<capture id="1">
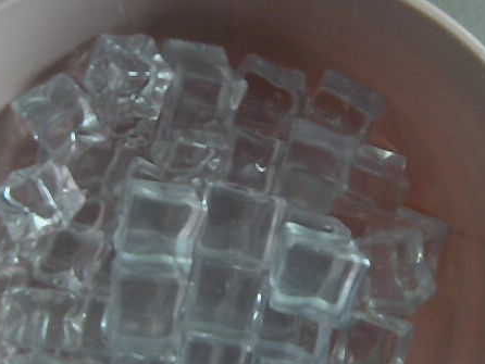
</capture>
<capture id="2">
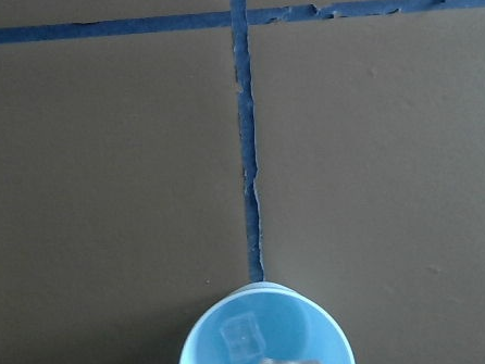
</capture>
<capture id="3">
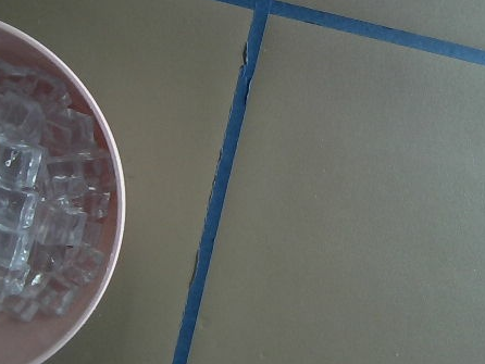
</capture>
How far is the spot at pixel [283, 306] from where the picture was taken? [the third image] Around 36.5 cm
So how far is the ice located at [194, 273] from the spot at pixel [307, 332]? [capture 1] Around 4.1 cm
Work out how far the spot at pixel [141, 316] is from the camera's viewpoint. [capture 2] Around 30.6 cm
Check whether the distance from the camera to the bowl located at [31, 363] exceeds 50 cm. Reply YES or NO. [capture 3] NO
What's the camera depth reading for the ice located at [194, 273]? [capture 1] Around 15.8 cm
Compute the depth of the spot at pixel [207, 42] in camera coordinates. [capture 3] Around 35.2 cm
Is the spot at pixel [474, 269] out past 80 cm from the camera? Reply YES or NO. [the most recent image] NO
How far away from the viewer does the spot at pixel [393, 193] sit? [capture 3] Around 36.1 cm
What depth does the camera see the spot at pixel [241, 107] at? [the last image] Around 35.5 cm
